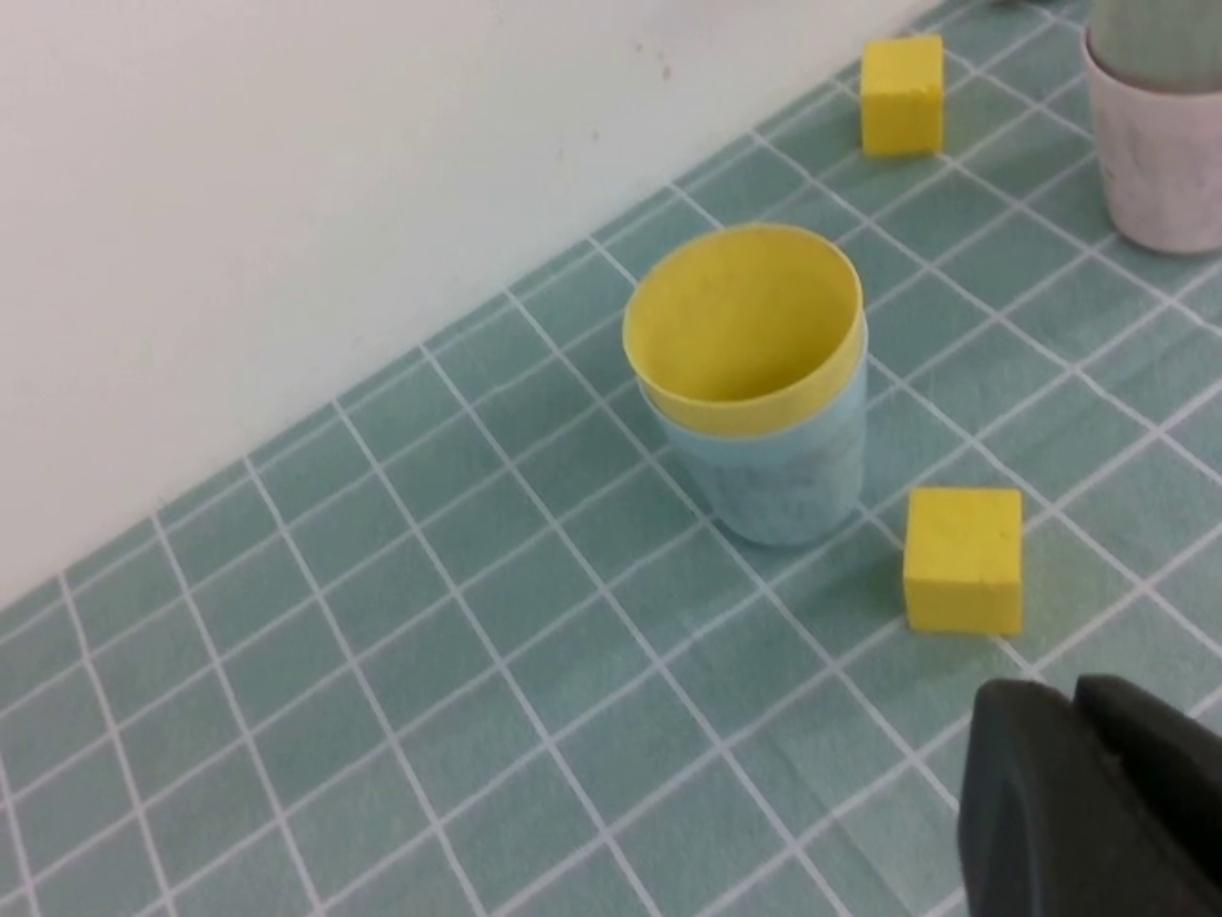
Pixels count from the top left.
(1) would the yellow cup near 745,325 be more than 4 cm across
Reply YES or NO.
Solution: YES
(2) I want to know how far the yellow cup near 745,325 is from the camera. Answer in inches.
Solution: 16.1 in
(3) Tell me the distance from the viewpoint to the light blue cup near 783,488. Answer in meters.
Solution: 0.389 m
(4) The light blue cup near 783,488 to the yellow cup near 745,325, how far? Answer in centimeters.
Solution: 6.1 cm
